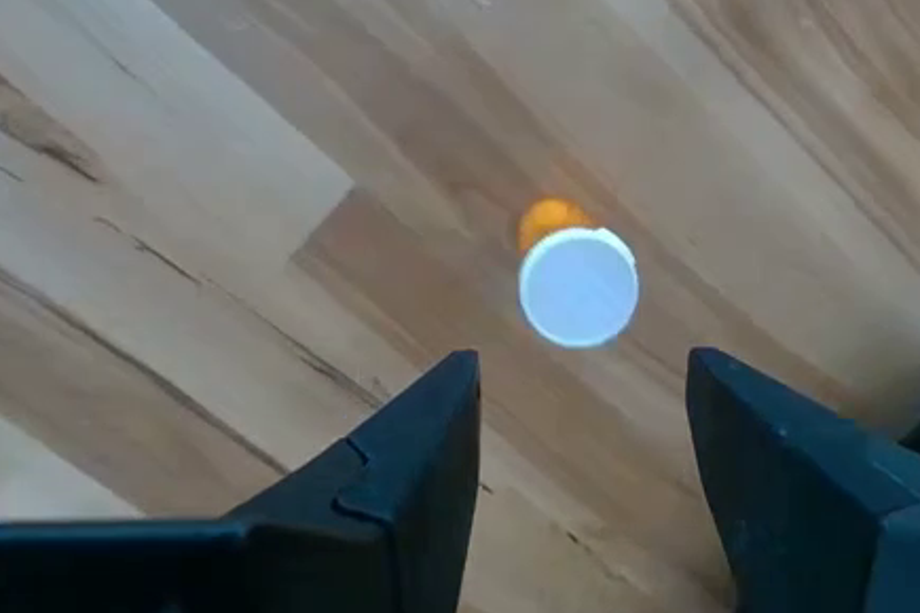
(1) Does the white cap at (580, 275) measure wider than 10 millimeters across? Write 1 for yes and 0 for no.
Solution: 1
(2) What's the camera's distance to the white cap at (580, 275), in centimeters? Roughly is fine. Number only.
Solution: 15
